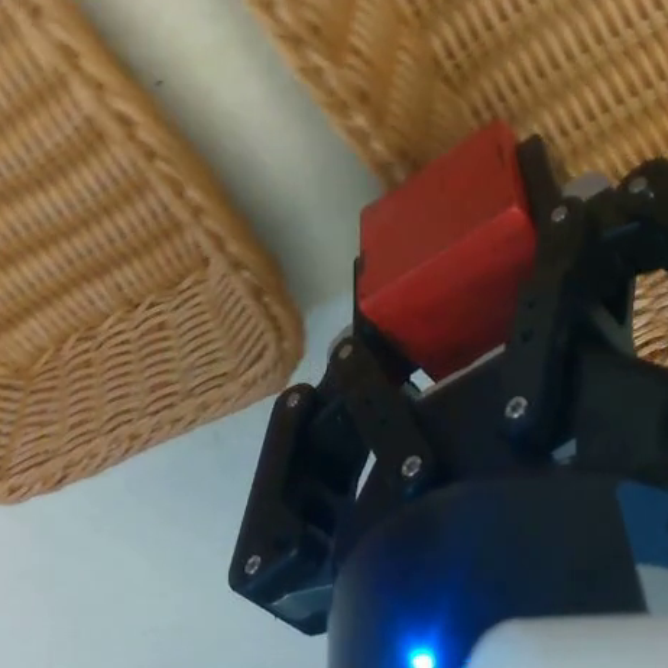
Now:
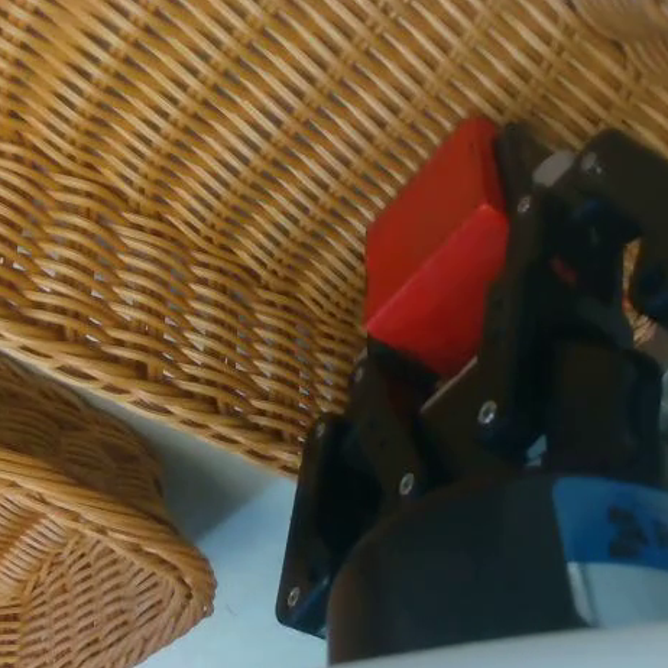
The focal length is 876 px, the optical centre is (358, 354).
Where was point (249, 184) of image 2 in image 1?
out of view
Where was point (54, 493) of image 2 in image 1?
[211, 213]
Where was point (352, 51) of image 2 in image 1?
out of view
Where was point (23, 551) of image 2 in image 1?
[59, 315]
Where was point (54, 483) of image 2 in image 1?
[214, 203]
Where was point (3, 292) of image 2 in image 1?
out of view
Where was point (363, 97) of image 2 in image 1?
out of view
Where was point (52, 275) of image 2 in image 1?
out of view
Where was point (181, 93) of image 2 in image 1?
out of view
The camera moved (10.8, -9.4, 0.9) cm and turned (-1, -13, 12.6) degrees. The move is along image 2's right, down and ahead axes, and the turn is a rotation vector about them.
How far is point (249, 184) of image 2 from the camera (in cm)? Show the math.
Same point in image 1: out of view, so can't triangulate
Depth: about 27.2 cm
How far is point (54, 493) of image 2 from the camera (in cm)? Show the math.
Same point in image 1: (211, 213)
Lens distortion: small
With the camera's turn undone = (211, 213) rotated by (1, 13, -12.6) degrees = (381, 213)
Disparity in x = 381 - 54 = 327 px
Pixels from centre = 381 - 358 = 23 px
Depth = (focal length * move right - pixels from centre * move ahead) / disparity = (876 * 10.8 - 23 * 0.9) / 327 = (9460.8 - 20.7) / 327 = 9440.1 / 327 = 28.9 cm
